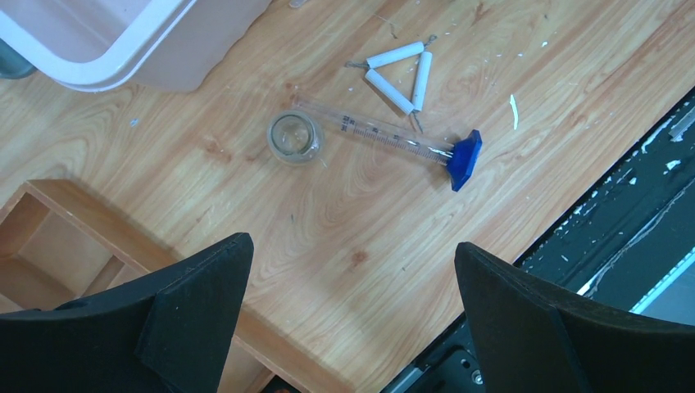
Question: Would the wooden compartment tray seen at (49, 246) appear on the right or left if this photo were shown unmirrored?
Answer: Left.

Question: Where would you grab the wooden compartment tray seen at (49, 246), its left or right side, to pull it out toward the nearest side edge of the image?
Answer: Left.

